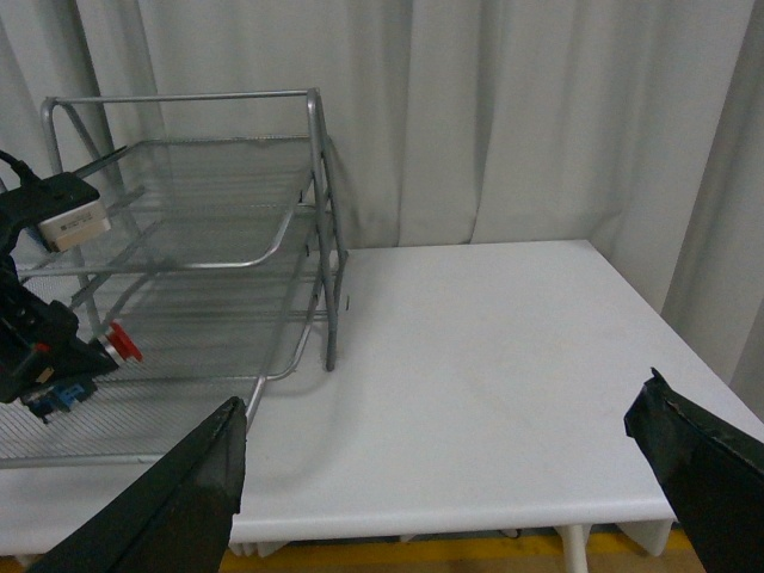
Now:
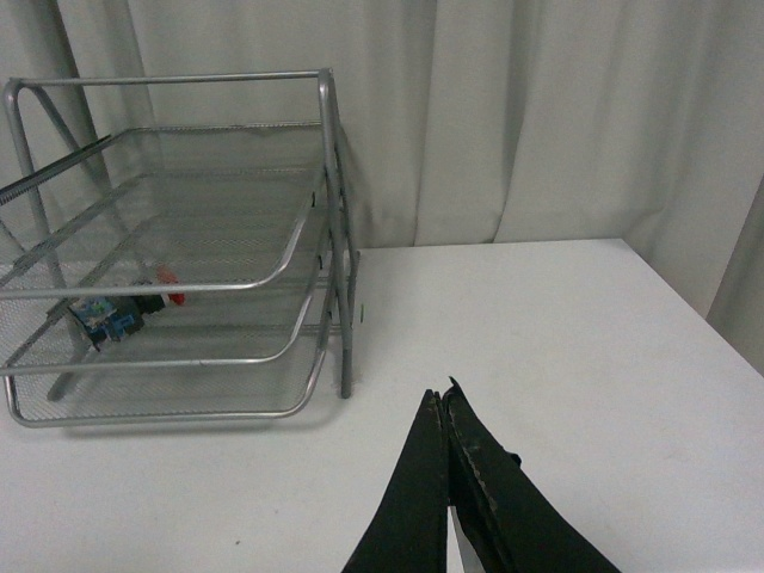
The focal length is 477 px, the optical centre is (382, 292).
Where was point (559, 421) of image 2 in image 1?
[514, 388]
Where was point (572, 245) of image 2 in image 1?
[541, 245]
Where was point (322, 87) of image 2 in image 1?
[310, 104]
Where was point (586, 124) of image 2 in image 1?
[547, 136]
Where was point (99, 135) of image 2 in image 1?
[116, 145]
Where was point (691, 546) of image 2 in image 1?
[613, 480]
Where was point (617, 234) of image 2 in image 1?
[582, 235]
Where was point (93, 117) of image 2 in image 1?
[111, 129]
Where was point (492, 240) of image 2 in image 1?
[468, 241]
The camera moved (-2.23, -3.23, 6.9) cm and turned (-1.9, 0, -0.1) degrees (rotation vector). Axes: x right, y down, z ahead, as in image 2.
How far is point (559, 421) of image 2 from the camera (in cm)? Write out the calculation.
Same point in image 1: (514, 388)
Lens distortion: small
With the camera's turn undone = (514, 388) rotated by (1.9, 0, 0.1) degrees = (513, 372)
Parallax in y = 372 - 421 = -49 px
Pixels from centre = 372 - 292 = 80 px
Depth = (focal length × move down - pixels from centre × move ahead) / parallax = (477 × (-3.23) - 80 × 6.9) / (-49) = (-1540.71 - 552) / (-49) = -2092.71 / (-49) = 42.7 cm
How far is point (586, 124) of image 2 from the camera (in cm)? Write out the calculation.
Same point in image 1: (547, 136)
Lens distortion: small
With the camera's turn undone = (547, 136) rotated by (1.9, 0, 0.1) degrees = (549, 119)
Parallax in x = 549 - 586 = -37 px
Pixels from centre = 549 - 382 = 167 px
Depth = (focal length × move right - pixels from centre × move ahead) / parallax = (477 × (-2.23) - 167 × 6.9) / (-37) = (-1063.71 - 1152.3) / (-37) = -2216.01 / (-37) = 59.9 cm
